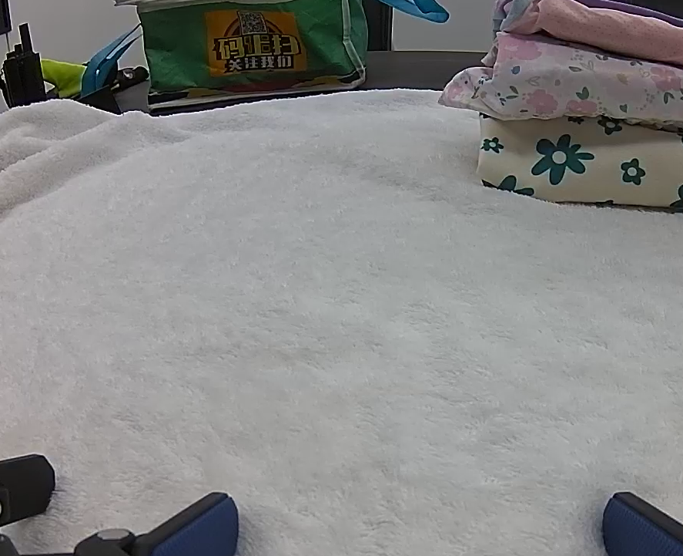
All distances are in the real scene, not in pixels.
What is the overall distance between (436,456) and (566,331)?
0.080 m

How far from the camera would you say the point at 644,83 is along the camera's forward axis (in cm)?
26.3

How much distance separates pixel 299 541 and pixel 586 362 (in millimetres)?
118

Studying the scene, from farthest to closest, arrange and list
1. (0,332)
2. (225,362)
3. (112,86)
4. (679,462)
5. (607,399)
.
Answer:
1. (112,86)
2. (0,332)
3. (225,362)
4. (607,399)
5. (679,462)

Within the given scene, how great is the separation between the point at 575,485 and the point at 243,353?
0.127 m

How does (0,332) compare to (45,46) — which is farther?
(45,46)

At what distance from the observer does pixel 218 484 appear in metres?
0.159

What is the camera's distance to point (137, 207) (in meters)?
0.364

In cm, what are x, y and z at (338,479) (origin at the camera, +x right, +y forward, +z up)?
(-0.2, 15.6, -5.7)

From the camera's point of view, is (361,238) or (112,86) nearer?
(361,238)

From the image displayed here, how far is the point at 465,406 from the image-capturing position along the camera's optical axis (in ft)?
0.580

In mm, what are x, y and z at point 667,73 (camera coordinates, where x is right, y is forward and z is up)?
(169, 260, 118)

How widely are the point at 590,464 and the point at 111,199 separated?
358 mm

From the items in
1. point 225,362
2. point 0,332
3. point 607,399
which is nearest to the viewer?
point 607,399

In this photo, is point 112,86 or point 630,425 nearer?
point 630,425

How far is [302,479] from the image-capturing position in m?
0.157

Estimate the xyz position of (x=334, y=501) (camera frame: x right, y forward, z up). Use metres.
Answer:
(-0.003, 0.149, -0.061)

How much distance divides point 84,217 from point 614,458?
1.159 feet

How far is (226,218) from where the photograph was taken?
0.327m

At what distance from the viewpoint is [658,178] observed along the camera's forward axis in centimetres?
28.5

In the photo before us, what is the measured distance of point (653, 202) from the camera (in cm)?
29.5

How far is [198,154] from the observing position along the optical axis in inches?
17.72

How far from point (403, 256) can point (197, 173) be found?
0.208 m
